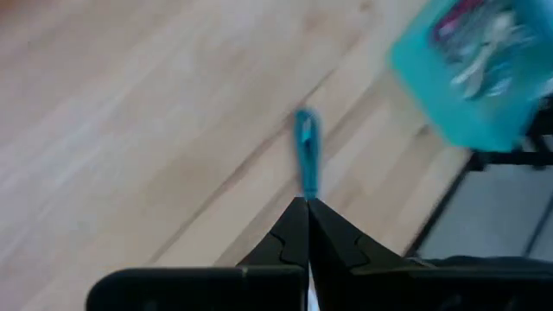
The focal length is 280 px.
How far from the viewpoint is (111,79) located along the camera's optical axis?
0.23 meters

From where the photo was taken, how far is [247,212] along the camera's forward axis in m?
0.28

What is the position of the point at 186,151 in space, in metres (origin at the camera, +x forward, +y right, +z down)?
(0.257, -0.085, -0.006)

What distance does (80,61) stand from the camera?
0.23 metres

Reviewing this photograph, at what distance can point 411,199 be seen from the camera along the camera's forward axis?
359 mm

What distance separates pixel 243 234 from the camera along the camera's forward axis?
0.28 meters

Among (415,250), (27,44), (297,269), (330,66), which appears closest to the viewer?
(297,269)

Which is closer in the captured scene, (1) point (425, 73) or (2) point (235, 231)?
(2) point (235, 231)

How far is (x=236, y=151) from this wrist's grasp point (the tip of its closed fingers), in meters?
0.17

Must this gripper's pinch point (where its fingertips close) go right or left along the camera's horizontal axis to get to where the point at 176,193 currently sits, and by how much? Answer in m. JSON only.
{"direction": "left", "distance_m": 0.103}

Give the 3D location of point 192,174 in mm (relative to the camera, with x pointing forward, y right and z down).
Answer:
(259, -80, 15)

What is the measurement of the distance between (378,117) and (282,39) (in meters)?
0.15

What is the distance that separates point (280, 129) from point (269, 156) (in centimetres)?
3.1

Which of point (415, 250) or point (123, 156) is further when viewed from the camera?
point (415, 250)

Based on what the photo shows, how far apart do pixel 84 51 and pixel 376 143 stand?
30.7cm

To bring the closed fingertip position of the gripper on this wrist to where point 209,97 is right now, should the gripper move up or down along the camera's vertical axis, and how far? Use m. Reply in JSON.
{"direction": "up", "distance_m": 0.077}

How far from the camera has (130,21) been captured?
24.0 cm

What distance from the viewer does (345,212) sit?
321mm

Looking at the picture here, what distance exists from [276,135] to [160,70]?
4.91 inches

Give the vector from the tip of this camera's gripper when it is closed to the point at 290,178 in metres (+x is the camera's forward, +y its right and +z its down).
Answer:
(0.186, 0.003, 0.002)

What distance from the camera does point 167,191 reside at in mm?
251

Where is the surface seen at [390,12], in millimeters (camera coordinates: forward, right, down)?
(349, 141, -183)

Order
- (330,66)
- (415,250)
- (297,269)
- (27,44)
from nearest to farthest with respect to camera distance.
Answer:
(297,269), (27,44), (330,66), (415,250)

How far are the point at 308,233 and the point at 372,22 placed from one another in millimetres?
339

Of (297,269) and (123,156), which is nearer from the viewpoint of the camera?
(297,269)

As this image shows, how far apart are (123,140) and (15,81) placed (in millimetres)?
84

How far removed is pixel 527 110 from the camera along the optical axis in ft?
1.13
